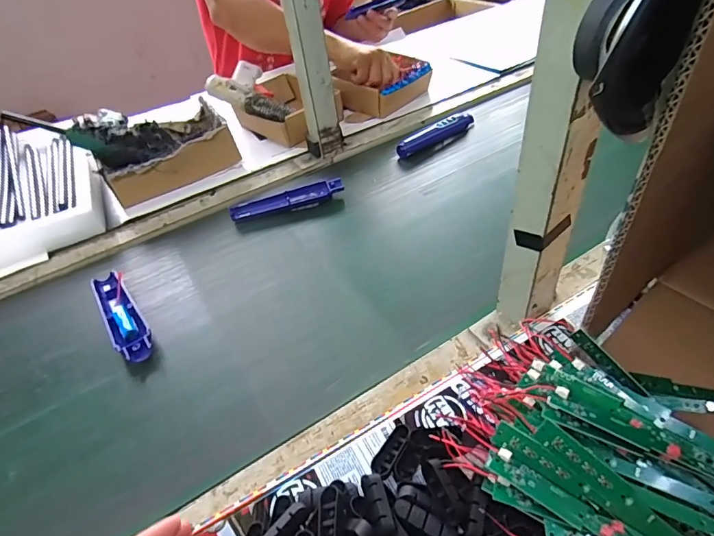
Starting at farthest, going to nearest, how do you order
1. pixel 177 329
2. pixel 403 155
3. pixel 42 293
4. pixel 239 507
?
pixel 403 155 > pixel 42 293 > pixel 177 329 > pixel 239 507

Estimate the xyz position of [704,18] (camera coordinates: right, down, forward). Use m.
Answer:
(0.177, -0.127, 0.222)

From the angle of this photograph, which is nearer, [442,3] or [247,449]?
[247,449]

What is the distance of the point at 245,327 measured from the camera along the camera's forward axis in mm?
540

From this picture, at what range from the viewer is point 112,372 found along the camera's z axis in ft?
1.68

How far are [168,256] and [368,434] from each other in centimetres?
39.9

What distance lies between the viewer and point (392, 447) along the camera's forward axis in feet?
1.29

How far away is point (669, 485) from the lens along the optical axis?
12.11 inches

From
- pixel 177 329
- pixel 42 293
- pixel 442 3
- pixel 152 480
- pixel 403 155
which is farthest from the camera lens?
pixel 442 3

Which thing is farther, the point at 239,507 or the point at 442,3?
the point at 442,3

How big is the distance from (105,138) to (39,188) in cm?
15.3

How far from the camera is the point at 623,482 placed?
1.038 feet

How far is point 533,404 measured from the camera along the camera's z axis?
0.37 metres

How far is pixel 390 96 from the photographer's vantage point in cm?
84.9

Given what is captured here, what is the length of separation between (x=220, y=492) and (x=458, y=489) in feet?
0.67

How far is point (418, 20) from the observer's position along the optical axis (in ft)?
6.11

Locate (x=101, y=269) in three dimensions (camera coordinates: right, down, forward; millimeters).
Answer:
(-351, 2, 635)

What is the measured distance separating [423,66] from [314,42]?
0.32m

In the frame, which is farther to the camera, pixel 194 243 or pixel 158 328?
pixel 194 243

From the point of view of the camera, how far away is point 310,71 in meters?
0.68

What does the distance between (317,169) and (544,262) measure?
465 mm

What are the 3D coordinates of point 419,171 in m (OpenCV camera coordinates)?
(0.107, -0.166, 0.766)

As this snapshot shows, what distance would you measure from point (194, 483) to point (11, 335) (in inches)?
12.92
